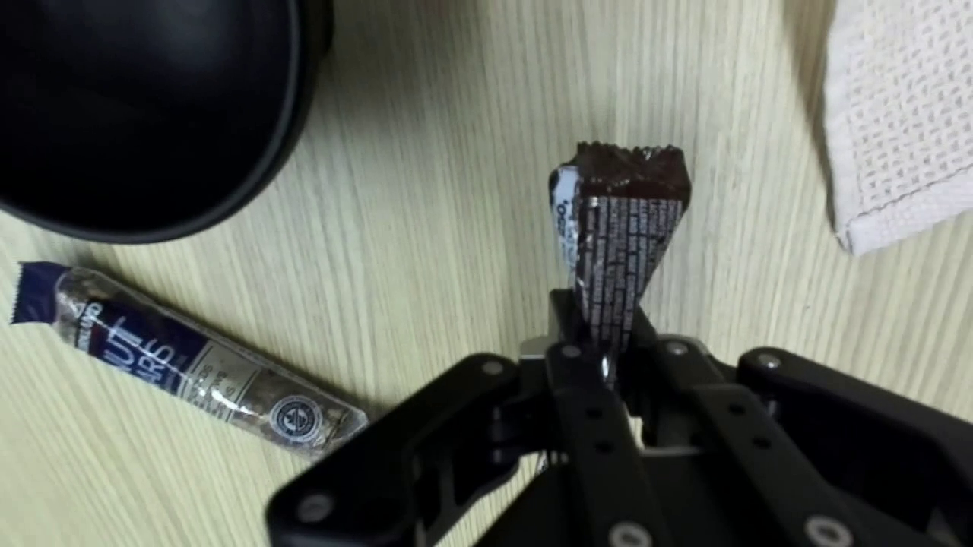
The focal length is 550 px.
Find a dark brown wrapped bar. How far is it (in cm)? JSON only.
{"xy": [627, 228], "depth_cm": 13.1}
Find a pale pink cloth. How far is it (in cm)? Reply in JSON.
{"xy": [905, 113], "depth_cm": 16.8}
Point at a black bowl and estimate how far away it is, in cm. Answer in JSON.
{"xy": [265, 153], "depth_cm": 13.4}
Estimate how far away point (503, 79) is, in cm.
18.1
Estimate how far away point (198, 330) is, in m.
0.230
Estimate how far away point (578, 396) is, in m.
0.101
